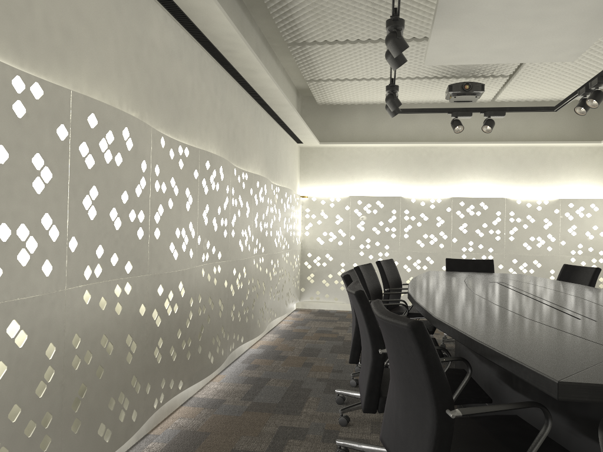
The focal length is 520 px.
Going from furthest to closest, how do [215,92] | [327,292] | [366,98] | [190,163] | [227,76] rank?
[327,292]
[366,98]
[227,76]
[215,92]
[190,163]

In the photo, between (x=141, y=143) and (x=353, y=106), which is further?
(x=353, y=106)

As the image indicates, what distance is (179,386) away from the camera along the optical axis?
282cm

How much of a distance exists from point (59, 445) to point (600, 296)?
103 inches

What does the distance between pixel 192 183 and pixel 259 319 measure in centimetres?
182

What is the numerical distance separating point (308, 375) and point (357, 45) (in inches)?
103

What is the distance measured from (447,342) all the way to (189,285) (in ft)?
9.15

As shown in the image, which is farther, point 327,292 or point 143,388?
point 327,292

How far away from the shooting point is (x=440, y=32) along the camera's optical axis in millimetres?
3069

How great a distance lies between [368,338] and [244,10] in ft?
9.65

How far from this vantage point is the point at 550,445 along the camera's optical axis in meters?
1.44

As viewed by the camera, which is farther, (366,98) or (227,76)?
(366,98)

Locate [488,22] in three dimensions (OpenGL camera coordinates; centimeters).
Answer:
(104, 113, -291)

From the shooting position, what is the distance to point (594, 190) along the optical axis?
601cm

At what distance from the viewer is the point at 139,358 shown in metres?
2.22

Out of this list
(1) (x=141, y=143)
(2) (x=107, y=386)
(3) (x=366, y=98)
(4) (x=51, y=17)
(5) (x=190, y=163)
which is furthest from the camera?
(3) (x=366, y=98)

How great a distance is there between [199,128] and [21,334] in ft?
5.67

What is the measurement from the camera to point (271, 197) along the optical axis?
15.5ft

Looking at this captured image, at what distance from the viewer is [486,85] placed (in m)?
5.32

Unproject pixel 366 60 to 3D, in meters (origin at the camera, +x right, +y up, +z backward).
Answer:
(0.57, 1.46, -4.61)

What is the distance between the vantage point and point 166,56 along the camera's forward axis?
2.58 m

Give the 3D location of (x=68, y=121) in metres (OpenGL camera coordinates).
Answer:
(-0.76, 0.34, -1.69)

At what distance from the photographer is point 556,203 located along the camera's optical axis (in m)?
5.94
